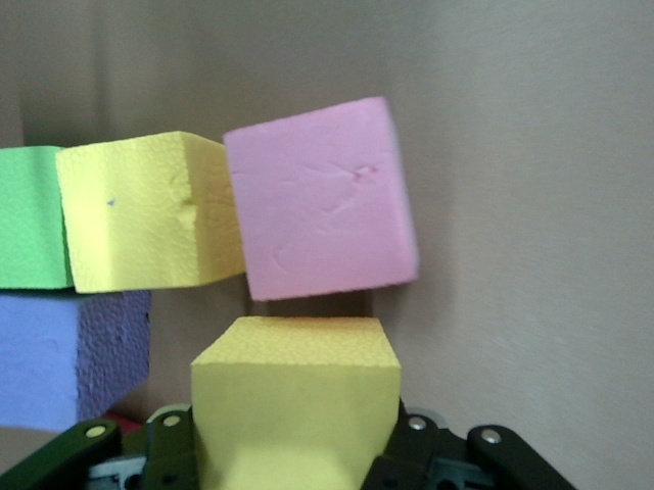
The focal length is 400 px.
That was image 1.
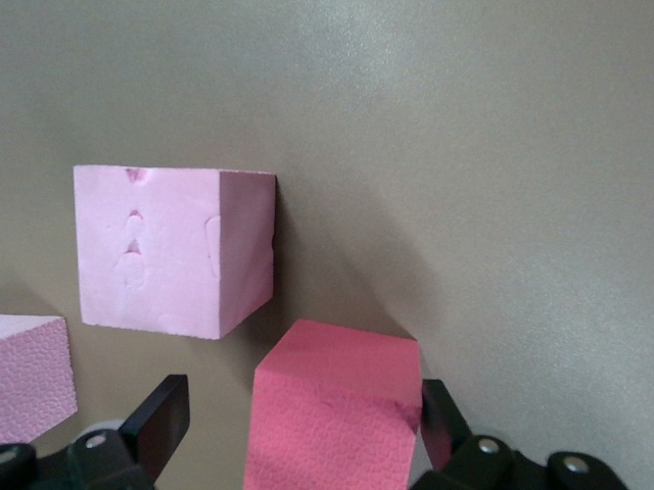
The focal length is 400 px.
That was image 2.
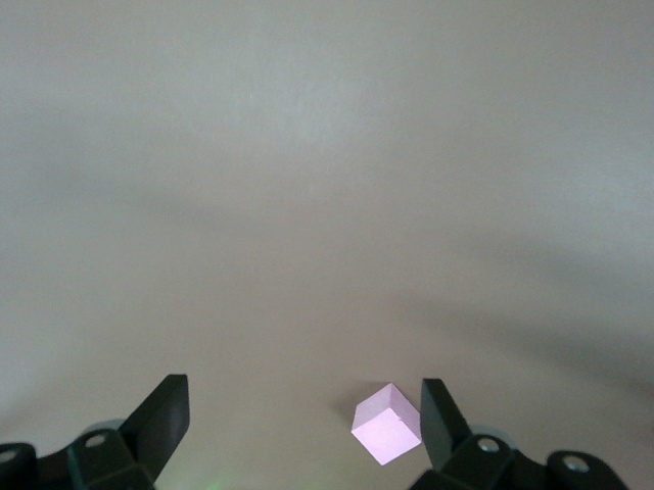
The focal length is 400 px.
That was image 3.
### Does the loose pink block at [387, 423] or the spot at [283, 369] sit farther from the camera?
The spot at [283, 369] lies farther out.

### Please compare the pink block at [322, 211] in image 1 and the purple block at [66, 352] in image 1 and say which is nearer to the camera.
That's the pink block.

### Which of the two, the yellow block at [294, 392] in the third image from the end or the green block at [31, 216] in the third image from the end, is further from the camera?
I'd go with the green block.

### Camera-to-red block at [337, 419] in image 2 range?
About 13.8 cm from the camera.

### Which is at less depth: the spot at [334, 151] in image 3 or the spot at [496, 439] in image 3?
I'd say the spot at [496, 439] in image 3.

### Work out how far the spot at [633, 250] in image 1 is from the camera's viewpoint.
It's 16.7 cm away.

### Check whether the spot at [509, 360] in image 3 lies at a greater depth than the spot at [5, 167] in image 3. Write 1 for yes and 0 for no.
0

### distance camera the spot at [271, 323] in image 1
16.0 cm.

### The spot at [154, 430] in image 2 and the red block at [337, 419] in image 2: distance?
6.0 cm or so.

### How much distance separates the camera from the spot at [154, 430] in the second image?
Maybe 12.3 cm.

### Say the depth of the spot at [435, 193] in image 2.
Approximately 17.9 cm.

